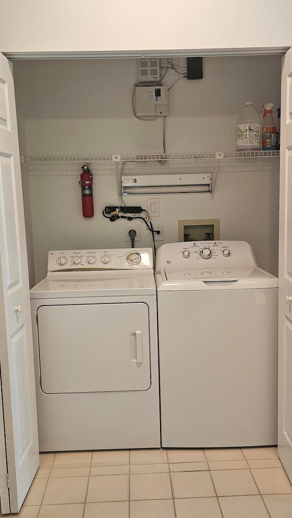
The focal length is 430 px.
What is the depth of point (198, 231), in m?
2.914
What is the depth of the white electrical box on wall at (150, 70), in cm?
270.5
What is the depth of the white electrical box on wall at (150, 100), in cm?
272.1
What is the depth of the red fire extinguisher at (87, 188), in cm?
275.0
